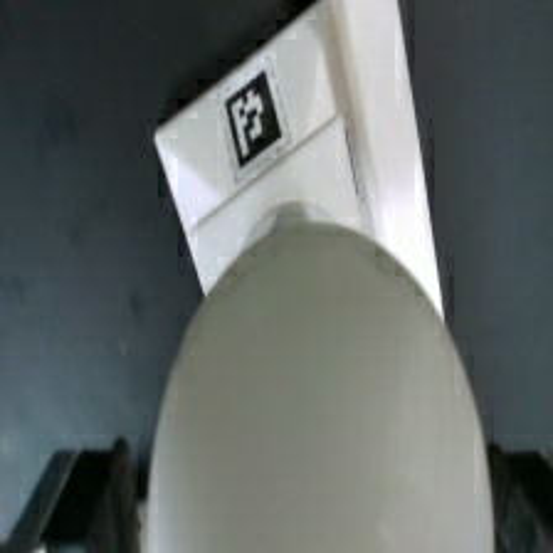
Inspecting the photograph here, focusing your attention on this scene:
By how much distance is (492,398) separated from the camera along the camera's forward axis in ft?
0.80

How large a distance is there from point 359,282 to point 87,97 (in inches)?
6.15

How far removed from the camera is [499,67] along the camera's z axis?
0.20 m

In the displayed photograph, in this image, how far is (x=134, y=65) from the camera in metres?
0.17

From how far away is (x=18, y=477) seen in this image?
0.21 metres

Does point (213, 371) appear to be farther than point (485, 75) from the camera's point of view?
No

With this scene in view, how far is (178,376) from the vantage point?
6.6 centimetres

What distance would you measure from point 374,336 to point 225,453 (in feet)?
0.09

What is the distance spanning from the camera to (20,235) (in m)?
0.19

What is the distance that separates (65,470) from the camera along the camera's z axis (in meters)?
0.08

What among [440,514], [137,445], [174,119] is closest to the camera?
[440,514]

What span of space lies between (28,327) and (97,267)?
0.04 m

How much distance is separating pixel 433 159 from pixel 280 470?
0.17m

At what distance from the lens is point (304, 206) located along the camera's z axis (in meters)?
0.13

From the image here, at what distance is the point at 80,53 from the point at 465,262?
0.20 meters

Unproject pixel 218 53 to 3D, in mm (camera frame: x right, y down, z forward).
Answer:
(-28, -56, 178)

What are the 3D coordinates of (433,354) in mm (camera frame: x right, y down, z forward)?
(25, 7, 63)

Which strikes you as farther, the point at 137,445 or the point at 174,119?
the point at 137,445

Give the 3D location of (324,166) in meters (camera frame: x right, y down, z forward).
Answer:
(0.015, -0.020, 0.133)

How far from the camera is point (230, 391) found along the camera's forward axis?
0.207 feet

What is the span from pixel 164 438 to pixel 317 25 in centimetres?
13.4

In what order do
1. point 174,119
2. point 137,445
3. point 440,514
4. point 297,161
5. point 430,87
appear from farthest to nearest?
point 137,445 > point 430,87 > point 174,119 > point 297,161 > point 440,514
